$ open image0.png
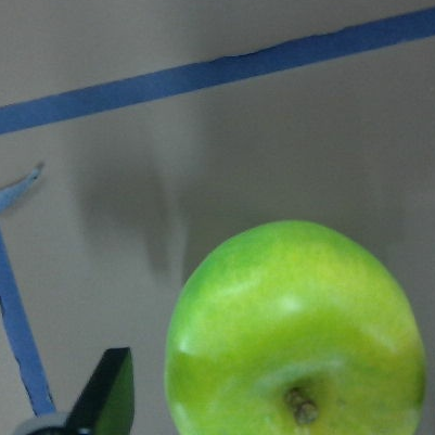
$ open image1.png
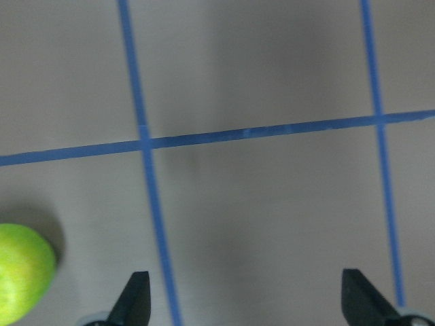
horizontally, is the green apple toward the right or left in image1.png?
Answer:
Left.
